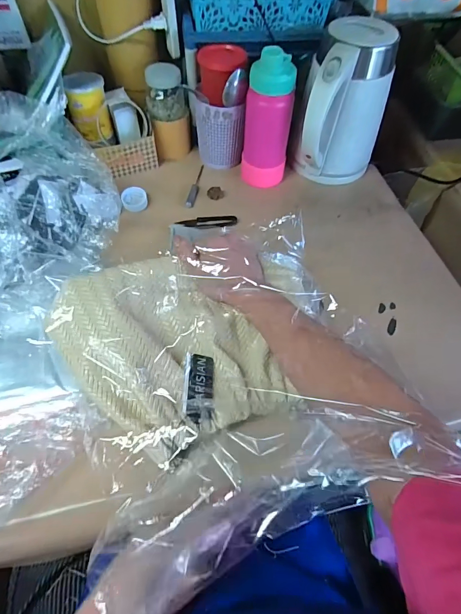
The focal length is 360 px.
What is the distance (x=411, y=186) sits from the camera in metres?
0.811

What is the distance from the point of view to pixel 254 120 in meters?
0.578

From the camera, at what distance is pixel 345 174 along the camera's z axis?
0.664 m

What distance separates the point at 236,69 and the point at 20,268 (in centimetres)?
42.7

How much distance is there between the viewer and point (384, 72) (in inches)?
21.52

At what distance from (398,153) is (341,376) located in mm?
741

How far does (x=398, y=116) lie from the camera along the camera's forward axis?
0.857m

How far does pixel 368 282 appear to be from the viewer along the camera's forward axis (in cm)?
54.6

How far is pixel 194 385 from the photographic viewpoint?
0.393 meters

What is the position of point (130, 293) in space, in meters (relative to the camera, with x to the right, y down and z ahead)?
(-0.114, -0.015, 0.413)

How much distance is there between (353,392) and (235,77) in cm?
49.9

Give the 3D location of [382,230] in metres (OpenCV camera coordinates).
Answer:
(0.259, -0.129, 0.615)

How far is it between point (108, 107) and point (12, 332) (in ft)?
1.436

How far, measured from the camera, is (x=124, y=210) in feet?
1.993

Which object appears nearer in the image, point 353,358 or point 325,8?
point 353,358

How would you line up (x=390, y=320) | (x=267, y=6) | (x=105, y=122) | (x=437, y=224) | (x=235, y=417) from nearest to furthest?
(x=235, y=417) → (x=390, y=320) → (x=267, y=6) → (x=105, y=122) → (x=437, y=224)

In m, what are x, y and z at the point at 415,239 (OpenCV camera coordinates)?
(0.308, -0.113, 0.602)

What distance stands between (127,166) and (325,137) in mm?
345

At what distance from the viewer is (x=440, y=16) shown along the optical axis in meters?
0.623

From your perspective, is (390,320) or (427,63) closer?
(390,320)

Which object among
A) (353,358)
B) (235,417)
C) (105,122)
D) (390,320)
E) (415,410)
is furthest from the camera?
(105,122)

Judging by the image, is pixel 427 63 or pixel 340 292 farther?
pixel 427 63

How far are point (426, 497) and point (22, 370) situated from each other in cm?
42.8
